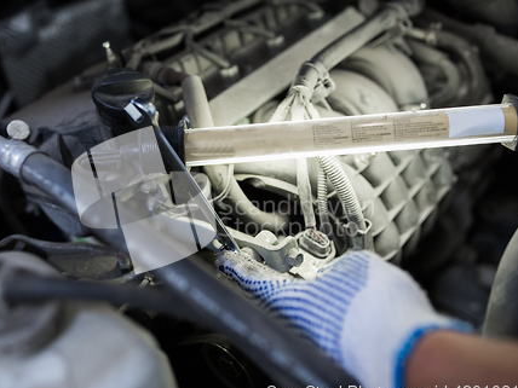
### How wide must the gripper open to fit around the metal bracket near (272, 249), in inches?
1.0 inches

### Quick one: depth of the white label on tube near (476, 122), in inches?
20.0 inches

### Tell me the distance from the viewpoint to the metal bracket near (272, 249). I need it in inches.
21.9 inches

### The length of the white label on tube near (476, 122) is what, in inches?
1.8 inches

